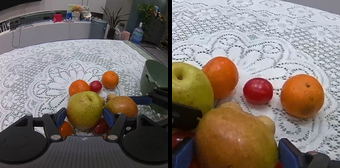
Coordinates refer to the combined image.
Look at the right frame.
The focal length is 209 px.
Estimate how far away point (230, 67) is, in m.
0.216
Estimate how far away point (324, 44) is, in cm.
33.0
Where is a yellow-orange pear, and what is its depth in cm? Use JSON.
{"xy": [236, 153], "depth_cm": 11.7}
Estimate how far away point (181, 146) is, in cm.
11.1
